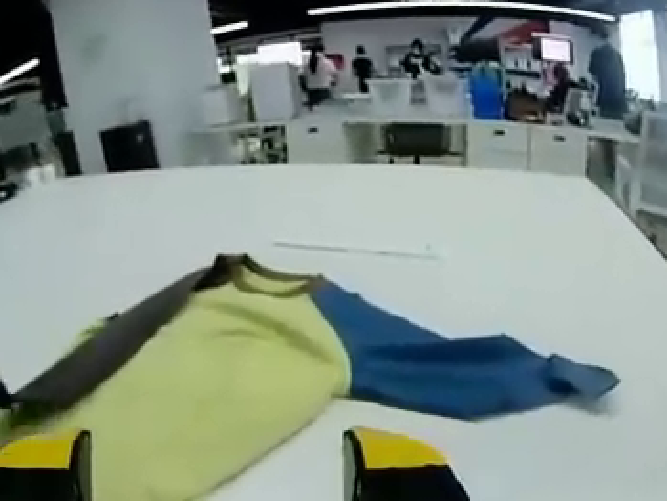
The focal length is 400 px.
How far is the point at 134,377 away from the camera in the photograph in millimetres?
369

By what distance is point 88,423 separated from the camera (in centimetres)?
30.1

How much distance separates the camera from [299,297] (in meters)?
0.52

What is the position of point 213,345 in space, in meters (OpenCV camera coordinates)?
(-0.130, 0.105, 0.424)

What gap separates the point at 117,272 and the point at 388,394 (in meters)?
0.50

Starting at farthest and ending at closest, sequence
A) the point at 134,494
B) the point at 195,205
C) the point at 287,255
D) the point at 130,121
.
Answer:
the point at 130,121 → the point at 195,205 → the point at 287,255 → the point at 134,494

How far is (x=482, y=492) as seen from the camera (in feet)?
0.83

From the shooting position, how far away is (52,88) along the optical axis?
2877mm

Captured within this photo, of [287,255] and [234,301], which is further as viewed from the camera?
[287,255]

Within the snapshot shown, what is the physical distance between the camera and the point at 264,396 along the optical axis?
349 mm

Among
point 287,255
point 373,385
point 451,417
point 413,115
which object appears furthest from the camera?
point 413,115

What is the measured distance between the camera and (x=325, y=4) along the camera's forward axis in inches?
239.83

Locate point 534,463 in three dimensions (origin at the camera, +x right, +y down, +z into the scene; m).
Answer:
(0.176, 0.164, 0.268)

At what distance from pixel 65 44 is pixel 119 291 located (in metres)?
3.41

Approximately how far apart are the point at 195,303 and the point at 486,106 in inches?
93.03

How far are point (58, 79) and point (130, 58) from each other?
0.95 m

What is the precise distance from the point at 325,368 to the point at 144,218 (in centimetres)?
67.8

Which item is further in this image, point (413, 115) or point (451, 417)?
point (413, 115)

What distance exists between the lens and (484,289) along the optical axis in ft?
1.71

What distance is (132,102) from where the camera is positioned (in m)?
2.74

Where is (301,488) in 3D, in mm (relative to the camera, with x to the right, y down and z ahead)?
(-14, 176, 265)

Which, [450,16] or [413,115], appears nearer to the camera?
[413,115]

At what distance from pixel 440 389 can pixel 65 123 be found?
150.48 inches
